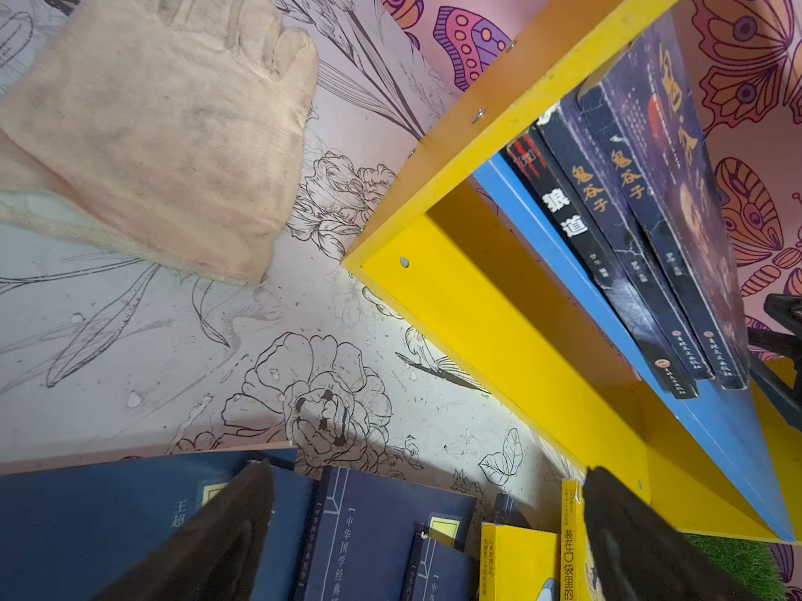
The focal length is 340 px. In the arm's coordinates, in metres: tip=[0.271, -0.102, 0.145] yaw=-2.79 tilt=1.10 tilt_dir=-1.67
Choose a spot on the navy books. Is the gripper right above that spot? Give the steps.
Navy books: pixel (375, 531)
Going straight down, the gripper lands at: (258, 484)
Offset right in the image ≈ 0.054 m
Offset up in the image ≈ -0.021 m
Image right, in the arm's axes = (cos(yaw), sin(yaw)) = (cos(-2.79), sin(-2.79)) = (-0.939, -0.344)
Image up, in the arm's axes = (-sin(yaw), cos(yaw)) = (0.344, -0.939)
Move = offset right × image right + offset up × image up = 0.054 × (-0.939, -0.344) + (-0.021) × (0.344, -0.939) = (-0.058, 0.001) m
Goal = tip + move = (0.271, -0.102) + (-0.058, 0.001) = (0.213, -0.101) m
Length of the move = √((-0.058)² + 0.001²) = 0.058 m
Lined up (within 0.02 m)? 0.058 ≥ 0.02, so no
